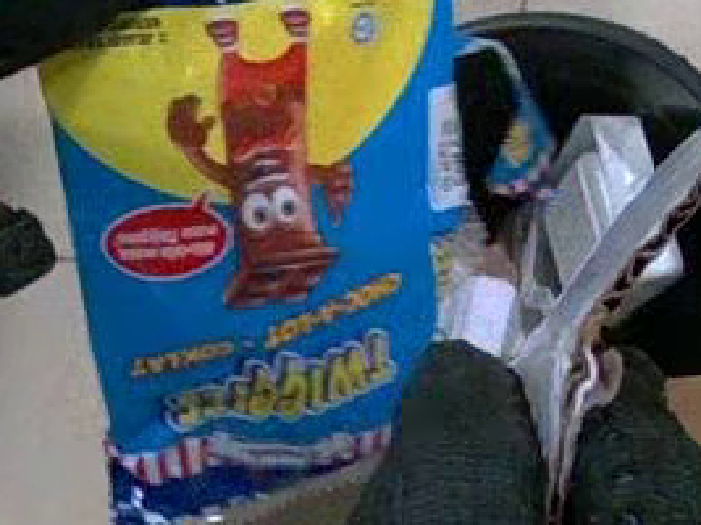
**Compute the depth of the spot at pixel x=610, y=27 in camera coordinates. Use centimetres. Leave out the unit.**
53.8

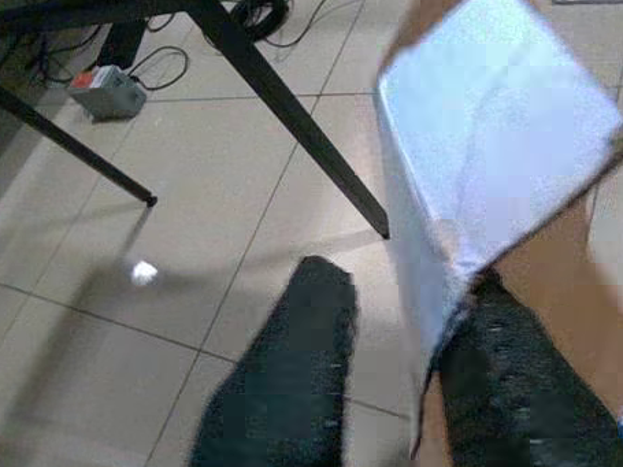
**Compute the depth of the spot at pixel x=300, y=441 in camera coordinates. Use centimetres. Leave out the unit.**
6.0

